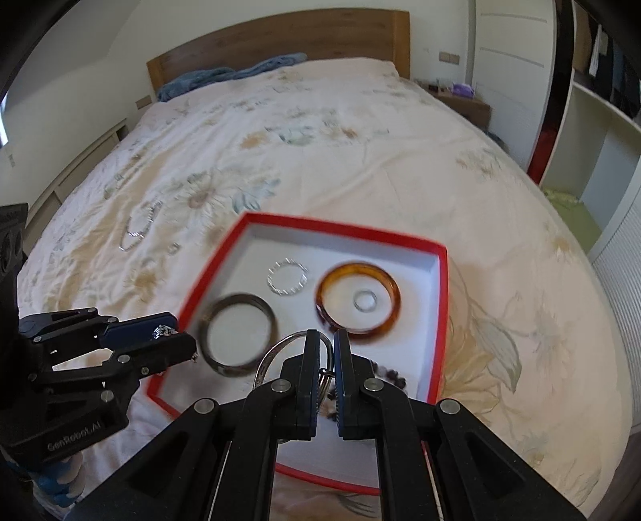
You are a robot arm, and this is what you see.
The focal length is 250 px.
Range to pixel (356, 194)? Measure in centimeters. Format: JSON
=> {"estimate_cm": 29.7}
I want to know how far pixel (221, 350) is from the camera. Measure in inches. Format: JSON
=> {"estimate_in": 7.8}
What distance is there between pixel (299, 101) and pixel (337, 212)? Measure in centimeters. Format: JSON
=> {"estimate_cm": 60.3}
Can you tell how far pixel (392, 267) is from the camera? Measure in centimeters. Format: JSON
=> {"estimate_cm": 23.6}
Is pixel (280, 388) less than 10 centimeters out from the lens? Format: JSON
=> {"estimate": true}
